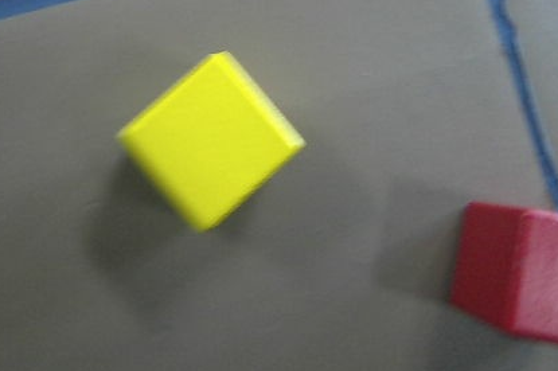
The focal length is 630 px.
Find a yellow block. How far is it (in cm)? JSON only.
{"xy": [211, 140], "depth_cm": 24.0}
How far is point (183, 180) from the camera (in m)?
0.238
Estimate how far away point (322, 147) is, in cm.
29.4
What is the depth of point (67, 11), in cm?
29.0
